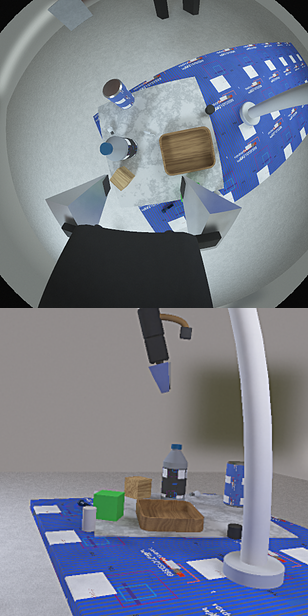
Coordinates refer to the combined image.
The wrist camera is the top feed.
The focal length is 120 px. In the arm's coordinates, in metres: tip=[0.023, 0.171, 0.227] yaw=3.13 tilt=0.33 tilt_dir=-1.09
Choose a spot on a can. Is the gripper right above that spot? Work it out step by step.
Can: at (118, 93)
Where the gripper would land: (165, 158)
Offset right in the image: about -0.122 m
Offset up in the image: about 0.185 m
Image right, in the arm's axes = (cos(yaw), sin(yaw)) = (cos(3.13), sin(3.13)) = (-1.000, 0.012)
Image up, in the arm's axes = (-sin(yaw), cos(yaw)) = (-0.012, -1.000)
Move = offset right * image right + offset up * image up = -0.122 * (-1.000, 0.012) + 0.185 * (-0.012, -1.000) = (0.120, -0.186) m
New position = tip + move = (0.023, 0.171) + (0.120, -0.186) = (0.143, -0.015) m
Distance to move = sqrt(0.120^2 + (-0.186)^2) = 0.221 m
Lined up (within 0.02 m)? 0.221 >= 0.02, so no
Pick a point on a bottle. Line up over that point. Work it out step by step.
Bottle: at (118, 148)
Where the gripper would land: (165, 158)
Offset right in the image: about -0.106 m
Offset up in the image: about 0.031 m
Image right, in the arm's axes = (cos(yaw), sin(yaw)) = (cos(3.13), sin(3.13)) = (-1.000, 0.012)
Image up, in the arm's axes = (-sin(yaw), cos(yaw)) = (-0.012, -1.000)
Move = offset right * image right + offset up * image up = -0.106 * (-1.000, 0.012) + 0.031 * (-0.012, -1.000) = (0.106, -0.032) m
New position = tip + move = (0.023, 0.171) + (0.106, -0.032) = (0.129, 0.139) m
Distance to move = sqrt(0.106^2 + (-0.032)^2) = 0.111 m
Already lined up (within 0.02 m)? 0.111 >= 0.02, so no
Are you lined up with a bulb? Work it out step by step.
Bulb: at (110, 130)
Where the gripper would land: (165, 158)
Offset right in the image: about -0.196 m
Offset up in the image: about 0.095 m
Image right, in the arm's axes = (cos(yaw), sin(yaw)) = (cos(3.13), sin(3.13)) = (-1.000, 0.012)
Image up, in the arm's axes = (-sin(yaw), cos(yaw)) = (-0.012, -1.000)
Move = offset right * image right + offset up * image up = -0.196 * (-1.000, 0.012) + 0.095 * (-0.012, -1.000) = (0.195, -0.097) m
New position = tip + move = (0.023, 0.171) + (0.195, -0.097) = (0.218, 0.074) m
Distance to move = sqrt(0.195^2 + (-0.097)^2) = 0.218 m
Lined up (within 0.02 m)? 0.218 >= 0.02, so no
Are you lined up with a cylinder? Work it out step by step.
Cylinder: at (209, 109)
Where the gripper would land: (165, 158)
Offset right in the image: about 0.146 m
Offset up in the image: about 0.162 m
Image right, in the arm's axes = (cos(yaw), sin(yaw)) = (cos(3.13), sin(3.13)) = (-1.000, 0.012)
Image up, in the arm's axes = (-sin(yaw), cos(yaw)) = (-0.012, -1.000)
Move = offset right * image right + offset up * image up = 0.146 * (-1.000, 0.012) + 0.162 * (-0.012, -1.000) = (-0.148, -0.160) m
New position = tip + move = (0.023, 0.171) + (-0.148, -0.160) = (-0.125, 0.011) m
Distance to move = sqrt((-0.148)^2 + (-0.160)^2) = 0.218 m
Lined up (within 0.02 m)? 0.218 >= 0.02, so no
